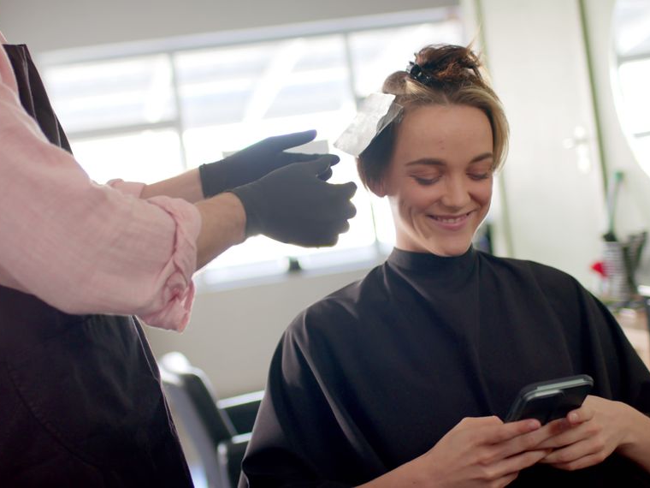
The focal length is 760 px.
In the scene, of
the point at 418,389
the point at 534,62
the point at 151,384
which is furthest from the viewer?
the point at 534,62

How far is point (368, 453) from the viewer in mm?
1373

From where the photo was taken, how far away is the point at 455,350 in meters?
1.50

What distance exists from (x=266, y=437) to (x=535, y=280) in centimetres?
67

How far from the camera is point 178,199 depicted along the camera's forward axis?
0.93 meters

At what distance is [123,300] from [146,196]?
1.53 feet

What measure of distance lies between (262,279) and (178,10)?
2016 mm

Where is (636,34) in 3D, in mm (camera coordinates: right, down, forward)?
(1324, -888, 3227)

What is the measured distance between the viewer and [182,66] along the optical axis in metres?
5.65

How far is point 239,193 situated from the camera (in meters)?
1.00

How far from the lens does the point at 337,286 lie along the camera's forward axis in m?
5.71

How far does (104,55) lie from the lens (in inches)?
215

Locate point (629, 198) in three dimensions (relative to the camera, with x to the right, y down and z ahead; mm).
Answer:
(1437, -216, 3580)

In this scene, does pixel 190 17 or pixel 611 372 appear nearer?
pixel 611 372

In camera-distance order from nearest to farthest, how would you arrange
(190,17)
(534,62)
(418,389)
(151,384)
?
(151,384), (418,389), (534,62), (190,17)

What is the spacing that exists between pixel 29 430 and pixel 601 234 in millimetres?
3405

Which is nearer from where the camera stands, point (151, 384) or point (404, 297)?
point (151, 384)

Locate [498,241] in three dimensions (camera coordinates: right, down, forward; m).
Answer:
(1.23, -0.02, 5.39)

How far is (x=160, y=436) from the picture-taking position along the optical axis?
42.4 inches

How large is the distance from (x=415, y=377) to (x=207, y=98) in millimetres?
4606

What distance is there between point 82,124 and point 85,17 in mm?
772

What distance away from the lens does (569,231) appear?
431 centimetres
